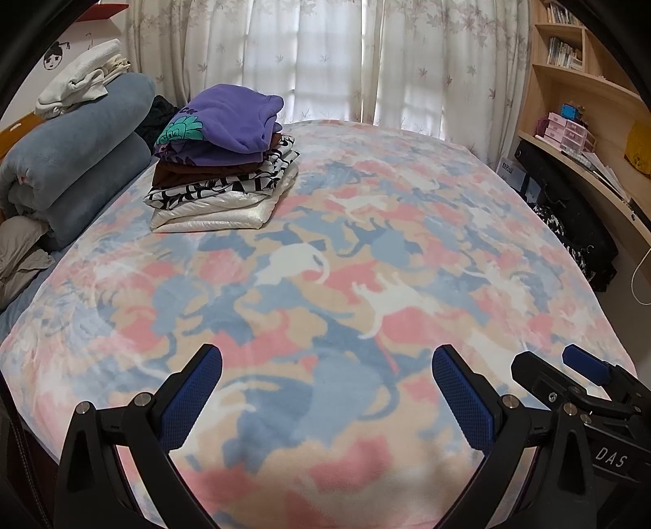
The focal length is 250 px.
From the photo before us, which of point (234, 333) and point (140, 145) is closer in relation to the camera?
point (234, 333)

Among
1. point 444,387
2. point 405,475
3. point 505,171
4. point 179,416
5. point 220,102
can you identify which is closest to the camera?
point 179,416

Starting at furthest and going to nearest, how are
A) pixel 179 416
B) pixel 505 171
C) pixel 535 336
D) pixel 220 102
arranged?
1. pixel 505 171
2. pixel 220 102
3. pixel 535 336
4. pixel 179 416

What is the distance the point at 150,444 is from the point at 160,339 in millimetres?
302

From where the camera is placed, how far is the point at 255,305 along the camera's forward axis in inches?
13.57

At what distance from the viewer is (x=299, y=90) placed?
1099 millimetres

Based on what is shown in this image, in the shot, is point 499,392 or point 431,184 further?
point 431,184

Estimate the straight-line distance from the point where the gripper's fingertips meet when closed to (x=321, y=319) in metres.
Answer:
0.20

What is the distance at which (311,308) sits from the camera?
347 millimetres

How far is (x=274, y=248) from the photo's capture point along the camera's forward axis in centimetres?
43.6

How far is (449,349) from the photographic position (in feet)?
0.32

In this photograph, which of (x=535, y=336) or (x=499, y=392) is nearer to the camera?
(x=499, y=392)

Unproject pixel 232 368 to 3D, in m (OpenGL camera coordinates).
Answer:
(-0.110, -0.112, -0.271)

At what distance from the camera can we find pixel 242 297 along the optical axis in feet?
1.16

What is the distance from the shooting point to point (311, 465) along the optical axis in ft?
0.63

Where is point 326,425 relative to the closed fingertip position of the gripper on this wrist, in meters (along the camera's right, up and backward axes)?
(0.001, -0.120, -0.096)

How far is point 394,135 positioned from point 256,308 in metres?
1.08

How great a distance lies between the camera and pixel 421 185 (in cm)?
66.4

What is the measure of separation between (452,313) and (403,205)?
31.9 cm

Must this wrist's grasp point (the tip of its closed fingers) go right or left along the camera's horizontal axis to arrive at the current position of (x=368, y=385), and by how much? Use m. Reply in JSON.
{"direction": "right", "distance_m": 0.049}

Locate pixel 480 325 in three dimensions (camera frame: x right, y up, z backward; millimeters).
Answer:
(246, -80, -337)

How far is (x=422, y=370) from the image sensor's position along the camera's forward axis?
0.28m

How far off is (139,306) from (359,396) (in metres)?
0.35

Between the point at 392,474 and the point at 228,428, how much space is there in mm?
175

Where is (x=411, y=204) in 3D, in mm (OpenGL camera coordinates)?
(213, 174, -580)

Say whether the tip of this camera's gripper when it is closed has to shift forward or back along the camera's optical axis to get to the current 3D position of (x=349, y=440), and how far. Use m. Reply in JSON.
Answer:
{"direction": "forward", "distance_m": 0.083}

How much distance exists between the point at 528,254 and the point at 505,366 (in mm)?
359
